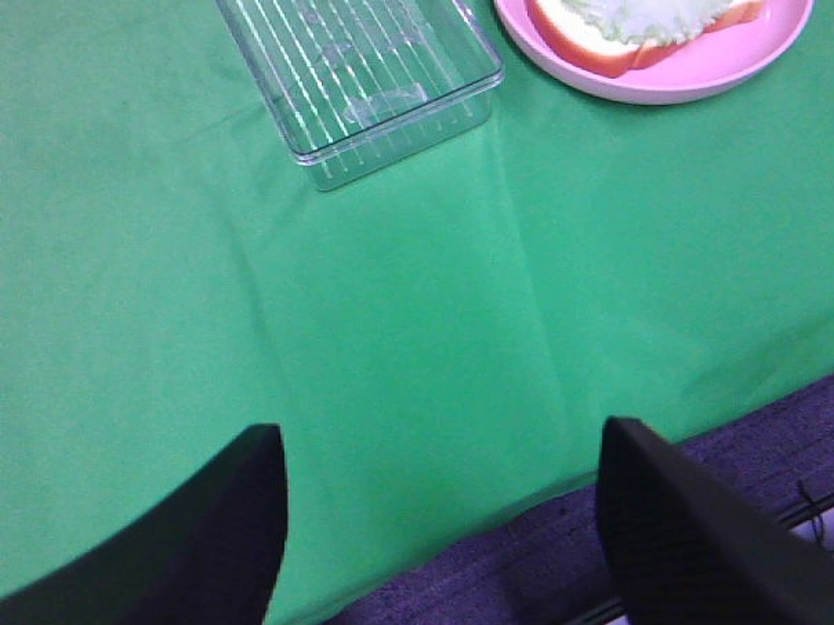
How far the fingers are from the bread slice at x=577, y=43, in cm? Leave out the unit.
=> 37.6
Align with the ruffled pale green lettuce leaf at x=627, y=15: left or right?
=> right
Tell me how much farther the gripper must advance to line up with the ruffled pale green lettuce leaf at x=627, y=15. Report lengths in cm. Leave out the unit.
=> 36.3
